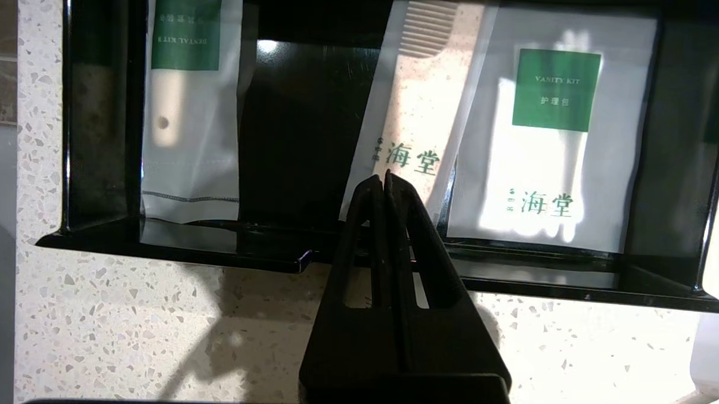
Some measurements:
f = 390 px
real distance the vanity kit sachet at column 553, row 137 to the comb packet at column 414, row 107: 5cm
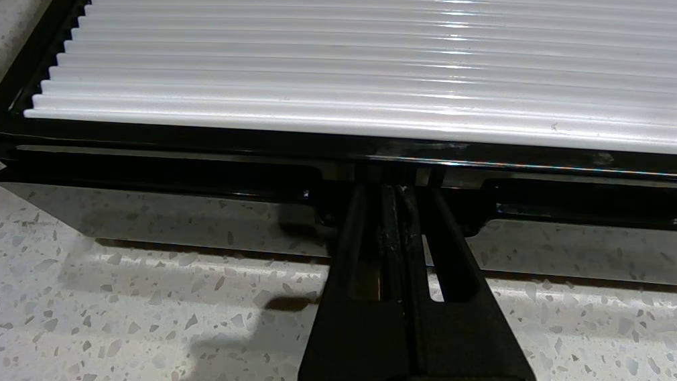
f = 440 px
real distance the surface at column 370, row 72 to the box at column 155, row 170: 6cm
